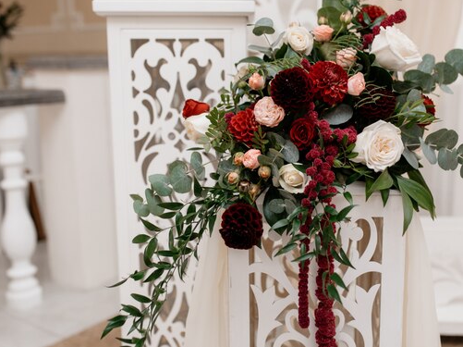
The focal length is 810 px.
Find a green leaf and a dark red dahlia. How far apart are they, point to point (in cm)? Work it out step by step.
Green leaf: at (417, 193), depth ≈ 158.1 cm
Dark red dahlia: at (241, 226), depth ≈ 149.4 cm
Difference across the image ≈ 34.5 cm
Depth difference = 158.1 - 149.4 = 8.7 cm
Distance = √(difference across the image² + depth difference²) = √(34.5² + 8.7²) = 35.6 cm
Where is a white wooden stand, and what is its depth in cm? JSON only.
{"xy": [17, 207], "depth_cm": 314.2}
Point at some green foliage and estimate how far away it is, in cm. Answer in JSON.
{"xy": [455, 68], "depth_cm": 174.4}
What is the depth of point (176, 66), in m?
1.91
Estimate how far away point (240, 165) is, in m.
1.58
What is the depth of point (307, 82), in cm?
151.7
